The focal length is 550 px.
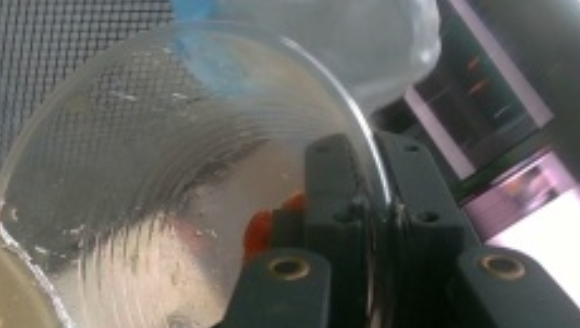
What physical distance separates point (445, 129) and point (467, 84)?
189 mm

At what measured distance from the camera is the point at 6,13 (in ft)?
0.656

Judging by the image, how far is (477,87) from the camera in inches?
76.68

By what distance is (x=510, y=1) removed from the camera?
2.394 m

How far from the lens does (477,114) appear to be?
1.933 metres

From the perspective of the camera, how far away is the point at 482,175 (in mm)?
1893

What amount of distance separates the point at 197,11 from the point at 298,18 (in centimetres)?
3.4

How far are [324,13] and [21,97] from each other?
0.396ft

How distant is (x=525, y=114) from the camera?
190.3cm

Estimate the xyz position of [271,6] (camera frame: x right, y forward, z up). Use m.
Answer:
(-0.006, 0.182, 0.053)

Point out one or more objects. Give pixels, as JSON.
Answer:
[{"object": "clear plastic cup", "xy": [167, 218]}]

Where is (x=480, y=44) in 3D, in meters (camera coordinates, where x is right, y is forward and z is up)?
(0.700, 1.973, 0.441)

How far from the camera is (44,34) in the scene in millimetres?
202

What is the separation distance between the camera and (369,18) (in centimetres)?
19.5
